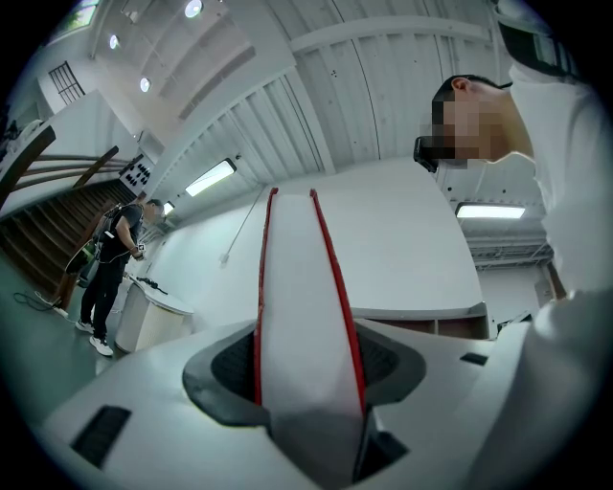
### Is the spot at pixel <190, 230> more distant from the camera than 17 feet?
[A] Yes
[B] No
B

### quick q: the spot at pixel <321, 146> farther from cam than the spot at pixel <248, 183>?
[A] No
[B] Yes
A

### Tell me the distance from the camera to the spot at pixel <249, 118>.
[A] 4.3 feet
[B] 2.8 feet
A

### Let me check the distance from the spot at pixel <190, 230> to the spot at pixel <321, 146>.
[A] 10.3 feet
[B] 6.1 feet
A

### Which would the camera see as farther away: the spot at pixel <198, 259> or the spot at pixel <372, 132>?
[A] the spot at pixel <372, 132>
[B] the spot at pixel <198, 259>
B

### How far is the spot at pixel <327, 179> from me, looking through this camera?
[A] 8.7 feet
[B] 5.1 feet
B

